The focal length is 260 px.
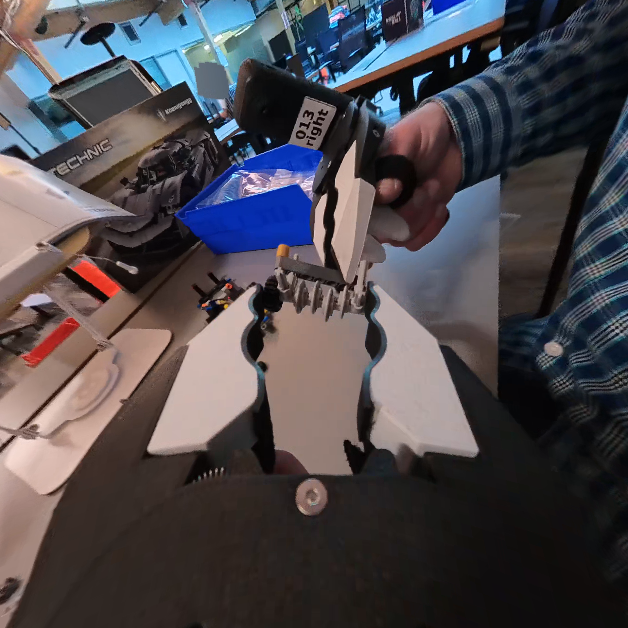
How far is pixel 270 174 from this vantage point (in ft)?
1.796

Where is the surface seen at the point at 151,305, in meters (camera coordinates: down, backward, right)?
(-0.017, -0.510, -0.314)

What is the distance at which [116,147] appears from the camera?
499 mm

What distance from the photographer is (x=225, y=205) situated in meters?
0.419

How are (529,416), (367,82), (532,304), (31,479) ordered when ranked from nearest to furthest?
(529,416)
(31,479)
(532,304)
(367,82)

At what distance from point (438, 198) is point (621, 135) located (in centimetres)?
9.9

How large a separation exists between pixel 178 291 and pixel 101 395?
213 mm

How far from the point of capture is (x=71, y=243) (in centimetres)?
33.6

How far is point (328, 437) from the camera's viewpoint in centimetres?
21.6

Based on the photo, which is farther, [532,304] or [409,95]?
[409,95]

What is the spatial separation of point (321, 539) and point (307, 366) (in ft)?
0.748

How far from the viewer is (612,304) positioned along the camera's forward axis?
0.446 feet

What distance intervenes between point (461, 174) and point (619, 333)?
0.176 m

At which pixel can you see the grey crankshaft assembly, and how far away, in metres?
(321, 299), 0.145 metres

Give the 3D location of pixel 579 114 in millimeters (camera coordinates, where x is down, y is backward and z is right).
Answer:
(-175, -231, 233)

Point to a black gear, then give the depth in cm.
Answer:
(270, 297), 14.1 cm

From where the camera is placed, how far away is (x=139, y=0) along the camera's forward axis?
4.885 meters

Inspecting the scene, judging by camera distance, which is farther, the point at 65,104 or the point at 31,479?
the point at 65,104

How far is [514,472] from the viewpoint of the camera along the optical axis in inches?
2.22
